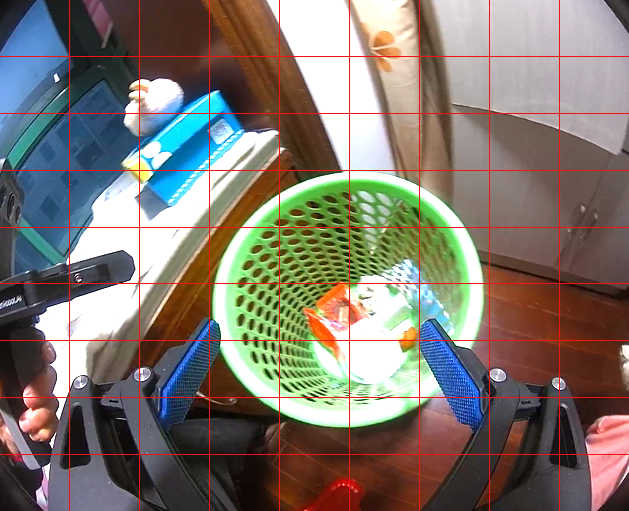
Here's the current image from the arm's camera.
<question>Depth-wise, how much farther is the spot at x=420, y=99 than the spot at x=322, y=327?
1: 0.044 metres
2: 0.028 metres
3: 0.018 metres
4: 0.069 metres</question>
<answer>4: 0.069 metres</answer>
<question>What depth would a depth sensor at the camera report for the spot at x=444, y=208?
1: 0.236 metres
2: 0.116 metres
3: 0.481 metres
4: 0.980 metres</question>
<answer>1: 0.236 metres</answer>
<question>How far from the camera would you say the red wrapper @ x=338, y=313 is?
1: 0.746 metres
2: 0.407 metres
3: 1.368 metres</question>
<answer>2: 0.407 metres</answer>
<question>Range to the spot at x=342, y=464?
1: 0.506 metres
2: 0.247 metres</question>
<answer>1: 0.506 metres</answer>
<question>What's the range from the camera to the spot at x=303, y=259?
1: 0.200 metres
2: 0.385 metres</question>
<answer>2: 0.385 metres</answer>
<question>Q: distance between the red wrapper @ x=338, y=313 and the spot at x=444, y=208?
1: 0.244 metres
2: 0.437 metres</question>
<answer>1: 0.244 metres</answer>
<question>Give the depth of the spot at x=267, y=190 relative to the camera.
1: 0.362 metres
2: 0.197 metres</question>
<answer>1: 0.362 metres</answer>
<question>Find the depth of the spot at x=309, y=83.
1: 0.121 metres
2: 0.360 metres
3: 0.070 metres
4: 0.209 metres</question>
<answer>2: 0.360 metres</answer>
